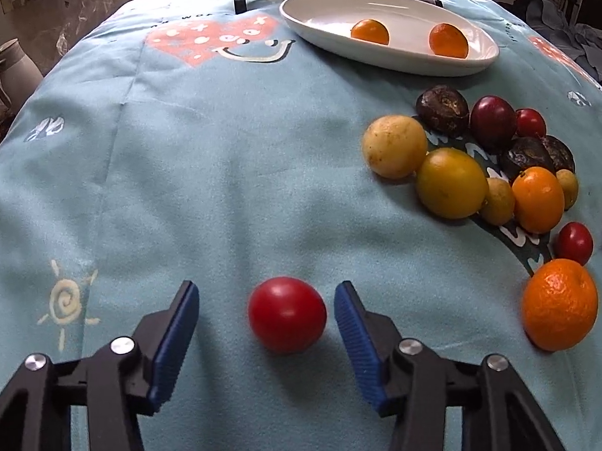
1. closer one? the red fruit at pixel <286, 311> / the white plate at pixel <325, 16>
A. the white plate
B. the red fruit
B.
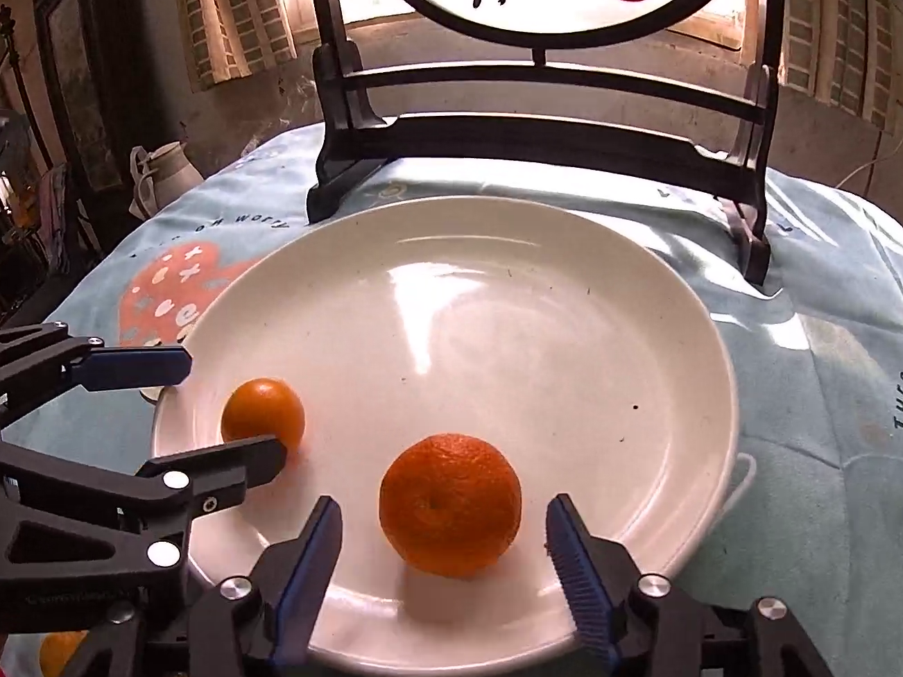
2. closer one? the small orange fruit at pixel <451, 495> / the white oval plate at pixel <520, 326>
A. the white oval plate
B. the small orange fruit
B.
